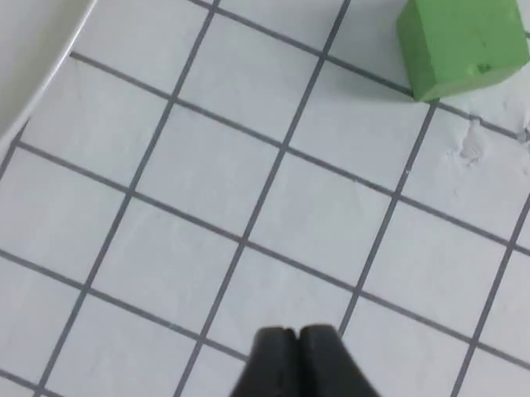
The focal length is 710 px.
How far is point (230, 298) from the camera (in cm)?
27.9
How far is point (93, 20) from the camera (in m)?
0.29
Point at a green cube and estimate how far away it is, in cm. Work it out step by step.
Position in the image: (461, 32)
Opposite edges: (403, 51), (521, 21)
Apparent span = sqrt((521 - 403)^2 + (51 - 21)^2) = 122 px
Actual span ≈ 4.4 cm
Depth = focal length * actual span / apparent span = 710 * 4.4 / 122 = 25.6 cm
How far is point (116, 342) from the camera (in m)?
0.28
